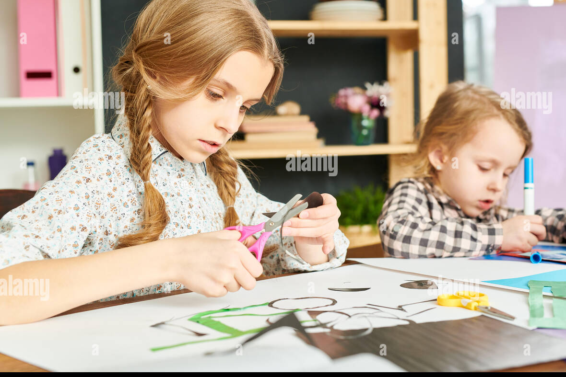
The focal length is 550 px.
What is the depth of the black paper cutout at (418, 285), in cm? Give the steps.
Edges: (399, 285), (436, 284)
True size parallel to the image plane ≈ 5.3 cm
Apparent size = √((436 - 399)² + (285 - 284)²) = 37 px
Depth = focal length · true size / apparent size = 550 · 5.3 / 37 = 78.8 cm
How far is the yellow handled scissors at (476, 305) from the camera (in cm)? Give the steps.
Edges: (436, 300), (515, 317)
True size parallel to the image plane ≈ 9.7 cm
Apparent size = √((515 - 436)² + (317 - 300)²) = 81 px
Depth = focal length · true size / apparent size = 550 · 9.7 / 81 = 65.9 cm
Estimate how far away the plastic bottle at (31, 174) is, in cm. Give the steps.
Edges: (32, 160), (28, 190)
True size parallel to the image plane ≈ 10.6 cm
Apparent size = √((32 - 28)² + (190 - 160)²) = 30 px
Depth = focal length · true size / apparent size = 550 · 10.6 / 30 = 194.3 cm
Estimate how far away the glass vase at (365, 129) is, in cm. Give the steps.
Edges: (360, 113), (360, 145)
True size parallel to the image plane ≈ 12.5 cm
Apparent size = 145 - 113 = 32 px
Depth = focal length · true size / apparent size = 550 · 12.5 / 32 = 214.8 cm
